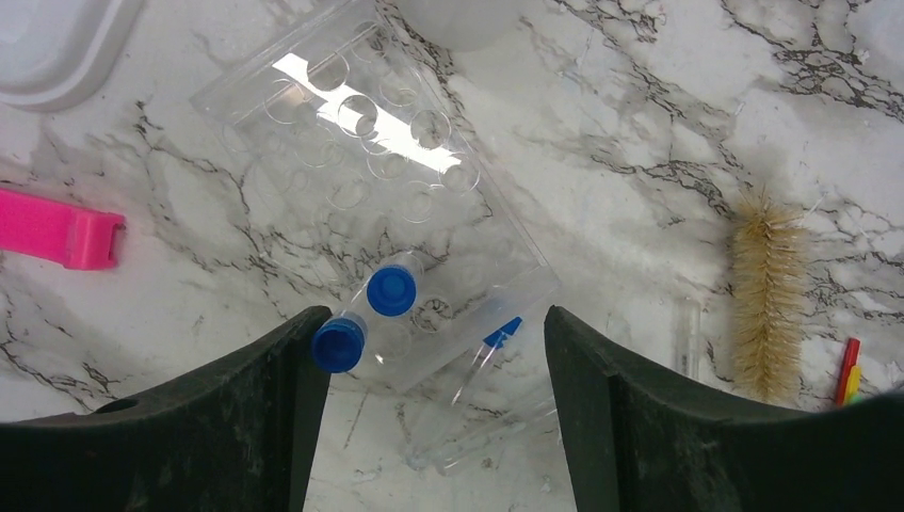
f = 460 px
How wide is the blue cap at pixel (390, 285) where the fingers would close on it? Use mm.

approximately 13 mm

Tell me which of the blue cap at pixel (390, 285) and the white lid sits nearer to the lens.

the blue cap

